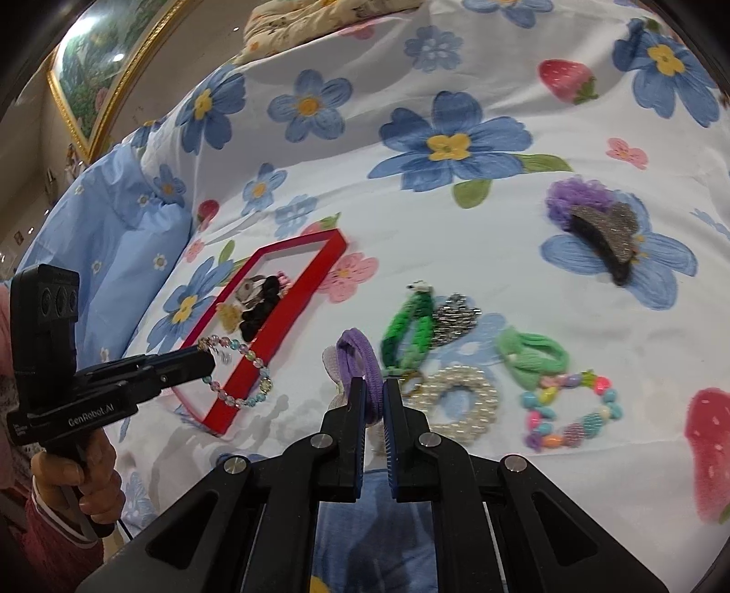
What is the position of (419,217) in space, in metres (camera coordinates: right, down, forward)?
(0.059, -0.116, 0.327)

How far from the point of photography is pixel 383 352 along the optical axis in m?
0.224

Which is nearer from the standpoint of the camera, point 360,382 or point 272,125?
point 360,382

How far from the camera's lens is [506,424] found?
0.489 feet

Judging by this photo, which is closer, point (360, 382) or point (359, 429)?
point (359, 429)

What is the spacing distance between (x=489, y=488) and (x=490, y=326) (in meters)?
0.156

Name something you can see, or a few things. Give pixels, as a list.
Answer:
- pearl bracelet [456,401]
- purple hair tie [360,360]
- green hair tie [533,355]
- pastel bead bracelet [570,410]

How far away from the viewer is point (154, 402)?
30.4 cm

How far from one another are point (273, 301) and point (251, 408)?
13.2 cm

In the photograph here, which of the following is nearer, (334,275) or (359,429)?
(359,429)

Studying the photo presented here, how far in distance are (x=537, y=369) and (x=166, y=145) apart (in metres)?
0.953

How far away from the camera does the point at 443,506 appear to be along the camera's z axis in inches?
2.13

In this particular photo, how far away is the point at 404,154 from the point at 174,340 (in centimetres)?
55.0

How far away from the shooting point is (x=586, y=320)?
0.163m

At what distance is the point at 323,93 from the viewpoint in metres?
0.425

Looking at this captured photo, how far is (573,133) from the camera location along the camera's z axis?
294 mm

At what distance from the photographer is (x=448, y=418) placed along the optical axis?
0.558 ft

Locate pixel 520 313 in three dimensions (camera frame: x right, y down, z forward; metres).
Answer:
(0.116, 0.000, 0.196)
